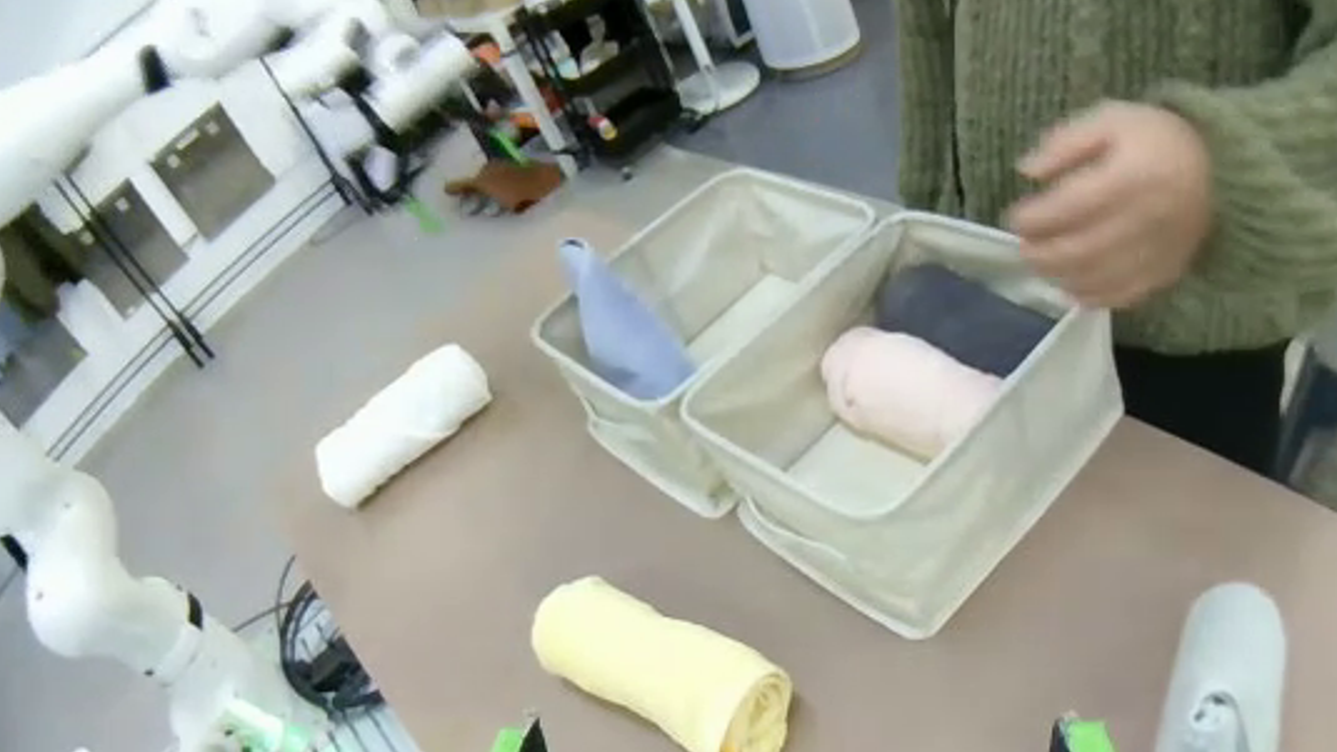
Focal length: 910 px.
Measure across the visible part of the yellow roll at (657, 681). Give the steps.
Real size ≈ 7.5 cm
Edges: (637, 713), (694, 625)
Size in the image = sqrt((694 - 637)^2 + (713 - 625)^2) = 105 px
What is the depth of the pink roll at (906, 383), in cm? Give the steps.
Real size ≈ 8.5 cm
Edges: (880, 438), (926, 344)
Size in the image = sqrt((926 - 880)^2 + (438 - 344)^2) = 105 px
Depth = focal length * real size / size in the image = 910 * 8.5 / 105 = 73.7 cm
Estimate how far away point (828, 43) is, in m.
3.174
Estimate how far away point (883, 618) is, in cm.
66.1
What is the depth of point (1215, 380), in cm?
75.7
